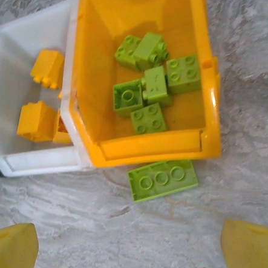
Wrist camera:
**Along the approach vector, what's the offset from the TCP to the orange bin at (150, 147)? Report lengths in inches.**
around 4.8 in

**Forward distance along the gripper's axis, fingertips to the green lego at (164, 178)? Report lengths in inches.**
around 4.8 in

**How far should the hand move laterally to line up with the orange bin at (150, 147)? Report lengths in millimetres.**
right: 21 mm

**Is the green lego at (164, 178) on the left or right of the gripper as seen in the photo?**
right

